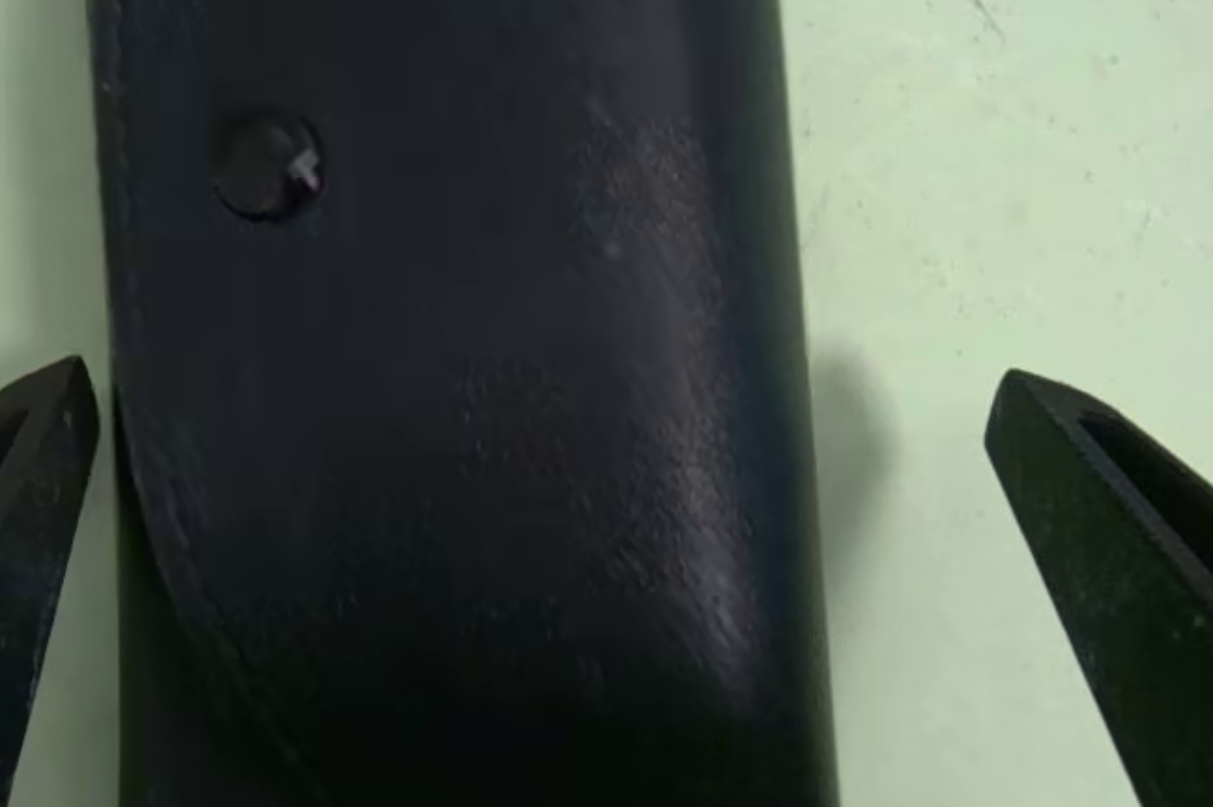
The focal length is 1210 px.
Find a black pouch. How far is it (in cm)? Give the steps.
Location: (485, 774)
Edge pixels: (121, 430), (806, 407)
Span in pixels = sqrt((806 - 121)**2 + (430 - 407)**2) = 685 px
Real span ~ 5.9 cm
Depth = focal length * real span / span in pixels = 1210 * 5.9 / 685 = 10.4 cm
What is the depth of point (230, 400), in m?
0.10
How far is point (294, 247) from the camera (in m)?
0.10
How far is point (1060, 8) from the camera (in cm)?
14.5
